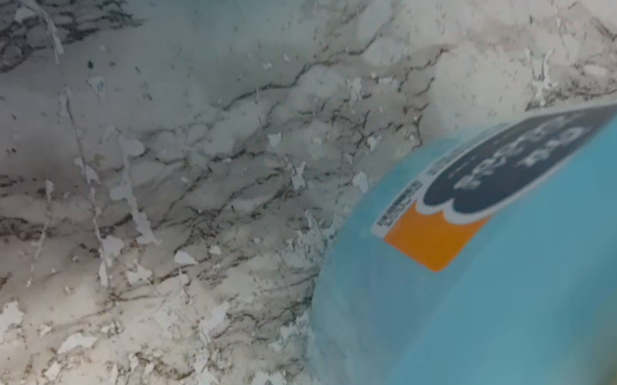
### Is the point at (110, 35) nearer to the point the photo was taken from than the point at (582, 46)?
Yep.

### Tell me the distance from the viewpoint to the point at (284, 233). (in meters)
0.229m.

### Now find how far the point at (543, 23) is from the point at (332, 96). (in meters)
0.137m.

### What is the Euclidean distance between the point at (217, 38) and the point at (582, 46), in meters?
0.211m.

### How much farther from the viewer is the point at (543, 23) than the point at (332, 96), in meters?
0.049m.

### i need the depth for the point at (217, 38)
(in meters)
0.228m.

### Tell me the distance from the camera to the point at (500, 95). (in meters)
0.279m.

